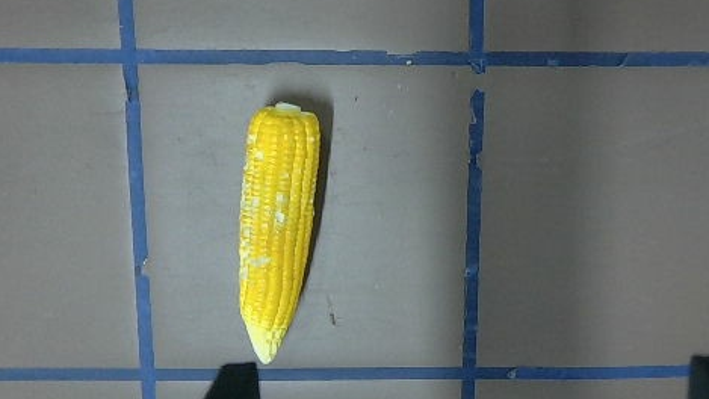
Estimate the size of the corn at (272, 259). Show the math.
Actual span ≈ 18.4 cm
Edges: (263, 362), (286, 104)
Span in pixels = √((286 - 263)² + (362 - 104)²) = 259 px
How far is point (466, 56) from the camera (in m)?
0.485
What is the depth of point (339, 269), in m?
0.513
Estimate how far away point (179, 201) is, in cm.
50.0
